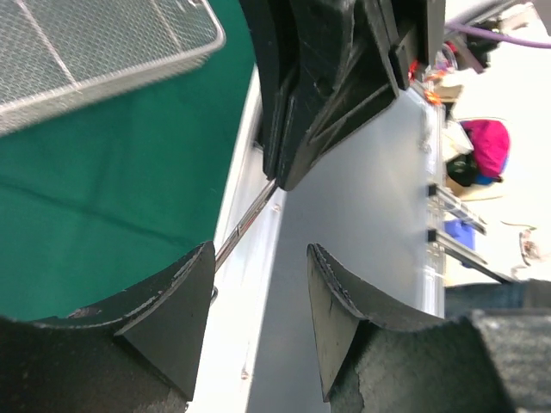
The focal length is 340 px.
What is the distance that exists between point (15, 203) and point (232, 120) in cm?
29.2

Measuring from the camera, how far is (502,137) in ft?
4.171

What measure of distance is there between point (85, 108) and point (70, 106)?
2.4 cm

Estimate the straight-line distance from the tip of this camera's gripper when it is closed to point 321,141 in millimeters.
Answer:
67

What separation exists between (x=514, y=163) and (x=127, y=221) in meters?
1.393

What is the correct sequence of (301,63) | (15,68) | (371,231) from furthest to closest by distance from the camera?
1. (371,231)
2. (15,68)
3. (301,63)

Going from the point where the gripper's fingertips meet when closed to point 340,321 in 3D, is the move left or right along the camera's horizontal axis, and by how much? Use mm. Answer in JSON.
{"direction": "right", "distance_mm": 21}

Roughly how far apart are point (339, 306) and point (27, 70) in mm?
423

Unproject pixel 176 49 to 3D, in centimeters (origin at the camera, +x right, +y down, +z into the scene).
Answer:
(-13.5, -22.3, 46.6)

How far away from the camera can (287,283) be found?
516 mm

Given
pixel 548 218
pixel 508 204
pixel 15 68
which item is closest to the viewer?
pixel 15 68

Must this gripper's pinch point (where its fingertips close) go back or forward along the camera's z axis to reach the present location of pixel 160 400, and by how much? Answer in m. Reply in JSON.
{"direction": "back", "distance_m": 0.069}

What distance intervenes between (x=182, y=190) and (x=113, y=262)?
0.121 m

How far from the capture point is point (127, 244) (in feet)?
1.256

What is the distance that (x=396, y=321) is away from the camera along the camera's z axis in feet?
0.219

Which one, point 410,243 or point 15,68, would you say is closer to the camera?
point 15,68

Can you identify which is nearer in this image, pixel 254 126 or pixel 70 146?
pixel 70 146

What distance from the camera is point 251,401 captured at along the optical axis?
1.453 feet

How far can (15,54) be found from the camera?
1.145ft

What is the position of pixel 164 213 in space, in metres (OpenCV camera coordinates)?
(-0.135, 0.004, 0.416)

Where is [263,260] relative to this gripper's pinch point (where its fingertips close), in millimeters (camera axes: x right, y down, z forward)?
(-9, 56, 347)

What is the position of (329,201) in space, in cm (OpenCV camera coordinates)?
(9.9, -1.5, 60.5)

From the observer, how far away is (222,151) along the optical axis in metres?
0.484

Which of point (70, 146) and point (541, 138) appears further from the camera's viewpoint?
point (541, 138)

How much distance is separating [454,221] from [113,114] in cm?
84.6

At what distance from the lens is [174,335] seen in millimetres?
90

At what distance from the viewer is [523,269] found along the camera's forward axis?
2.956ft
